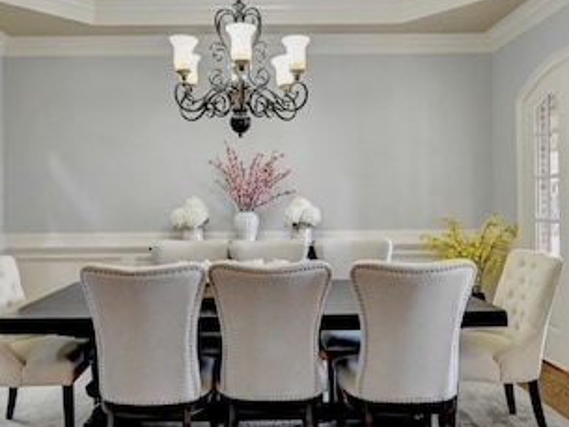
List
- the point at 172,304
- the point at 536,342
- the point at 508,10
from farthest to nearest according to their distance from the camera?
the point at 508,10, the point at 536,342, the point at 172,304

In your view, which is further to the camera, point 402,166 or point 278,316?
point 402,166

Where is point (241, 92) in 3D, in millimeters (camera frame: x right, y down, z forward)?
(-230, -630, 3025)

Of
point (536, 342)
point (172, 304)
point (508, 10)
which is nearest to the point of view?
point (172, 304)

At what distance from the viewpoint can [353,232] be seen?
17.2 feet

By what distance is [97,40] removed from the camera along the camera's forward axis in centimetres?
495

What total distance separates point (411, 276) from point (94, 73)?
12.2ft

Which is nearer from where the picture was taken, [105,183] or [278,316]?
[278,316]

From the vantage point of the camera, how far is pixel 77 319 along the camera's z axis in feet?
8.10

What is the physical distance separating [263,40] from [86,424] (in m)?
3.44

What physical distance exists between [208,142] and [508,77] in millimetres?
2546

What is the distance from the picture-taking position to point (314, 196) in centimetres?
519

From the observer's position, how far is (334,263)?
4.16 metres

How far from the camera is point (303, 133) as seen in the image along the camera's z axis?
518cm

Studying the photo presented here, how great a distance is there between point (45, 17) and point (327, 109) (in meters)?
2.44

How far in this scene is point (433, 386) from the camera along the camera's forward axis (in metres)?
2.50

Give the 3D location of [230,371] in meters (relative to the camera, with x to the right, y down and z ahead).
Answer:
(-0.23, 0.65, 2.45)

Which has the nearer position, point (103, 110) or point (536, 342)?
point (536, 342)

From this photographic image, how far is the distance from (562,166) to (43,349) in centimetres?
352

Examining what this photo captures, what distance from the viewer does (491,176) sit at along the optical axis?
211 inches

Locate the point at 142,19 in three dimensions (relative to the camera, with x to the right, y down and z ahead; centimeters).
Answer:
(-115, -157, 462)

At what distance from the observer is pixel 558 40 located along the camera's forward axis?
4219 mm

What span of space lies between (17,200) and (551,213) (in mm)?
4275
